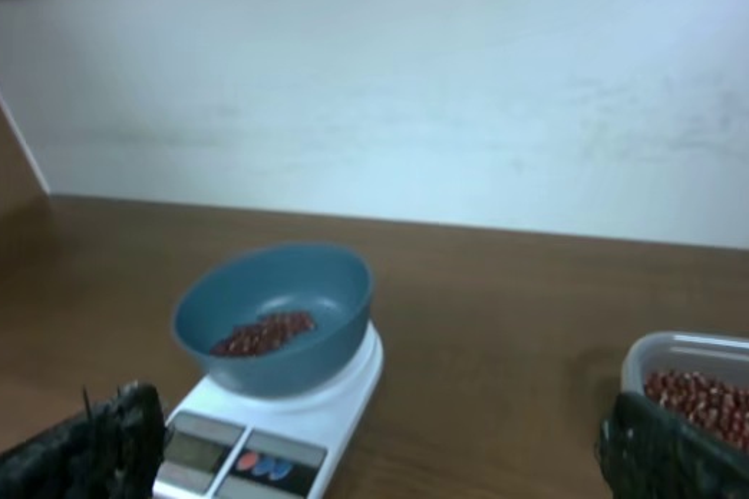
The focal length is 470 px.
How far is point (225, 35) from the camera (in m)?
0.685
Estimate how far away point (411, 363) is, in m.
0.455
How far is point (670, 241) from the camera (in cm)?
61.5
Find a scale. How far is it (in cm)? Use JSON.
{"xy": [254, 448], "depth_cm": 35.9}
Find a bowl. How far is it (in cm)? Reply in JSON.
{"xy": [309, 277], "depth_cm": 48.0}
